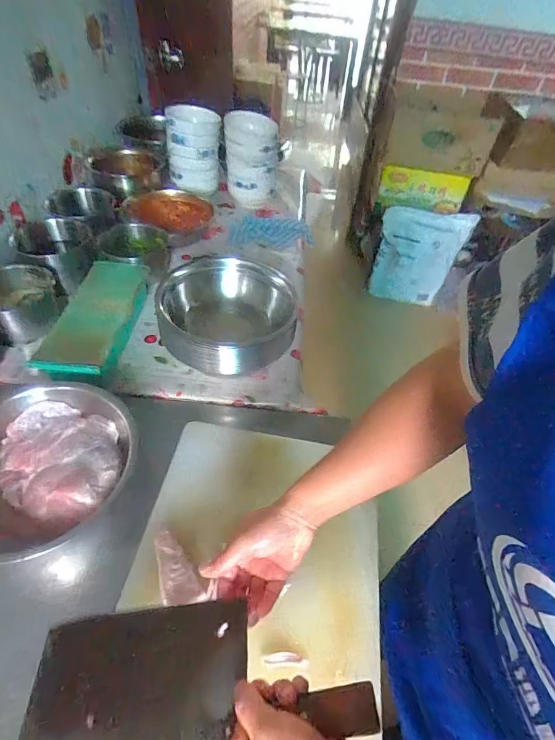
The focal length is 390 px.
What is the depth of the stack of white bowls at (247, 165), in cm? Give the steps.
Edges: (250, 111), (254, 208)
Physical span ≈ 28.0 cm
Span in pixels = sqrt((254 - 250)^2 + (208 - 111)^2) = 97 px
Depth = focal length * physical span / span in pixels = 390 * 28.0 / 97 = 112.6 cm
